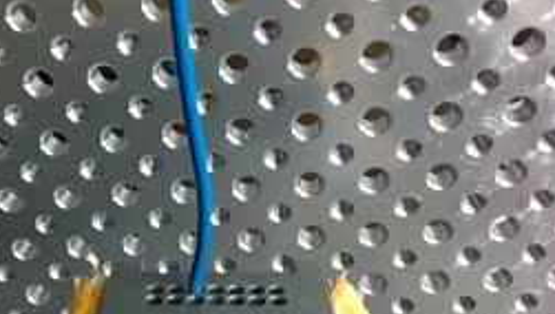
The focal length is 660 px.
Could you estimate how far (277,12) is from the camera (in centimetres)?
19.0

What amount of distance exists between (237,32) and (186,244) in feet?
0.249

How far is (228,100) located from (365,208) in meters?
0.057

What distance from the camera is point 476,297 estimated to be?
0.234 metres

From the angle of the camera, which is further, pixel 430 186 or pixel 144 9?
pixel 430 186

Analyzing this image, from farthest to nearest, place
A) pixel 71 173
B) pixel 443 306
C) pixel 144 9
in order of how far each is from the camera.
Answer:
pixel 443 306
pixel 71 173
pixel 144 9

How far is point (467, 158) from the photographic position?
0.690 ft

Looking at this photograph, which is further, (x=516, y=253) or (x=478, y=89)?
(x=516, y=253)

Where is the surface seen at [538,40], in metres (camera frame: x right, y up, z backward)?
(0.072, 0.032, -0.198)

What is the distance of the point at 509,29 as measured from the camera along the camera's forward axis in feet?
0.634

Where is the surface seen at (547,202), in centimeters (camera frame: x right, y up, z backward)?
(8.4, -1.5, -21.9)

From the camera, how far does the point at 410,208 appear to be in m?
0.220

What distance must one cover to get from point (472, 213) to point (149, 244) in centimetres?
10.6

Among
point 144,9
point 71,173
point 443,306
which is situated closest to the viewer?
point 144,9

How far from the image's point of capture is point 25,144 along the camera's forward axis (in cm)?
20.8

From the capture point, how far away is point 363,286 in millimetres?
233

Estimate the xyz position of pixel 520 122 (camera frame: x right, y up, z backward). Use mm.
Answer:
(71, 10, -206)

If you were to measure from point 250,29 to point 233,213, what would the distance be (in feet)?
0.200

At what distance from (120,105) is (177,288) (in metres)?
0.099

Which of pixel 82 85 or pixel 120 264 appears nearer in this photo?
pixel 82 85

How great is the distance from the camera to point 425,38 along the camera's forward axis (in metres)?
0.194

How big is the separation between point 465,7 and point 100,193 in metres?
0.123

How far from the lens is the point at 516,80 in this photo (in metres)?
0.200
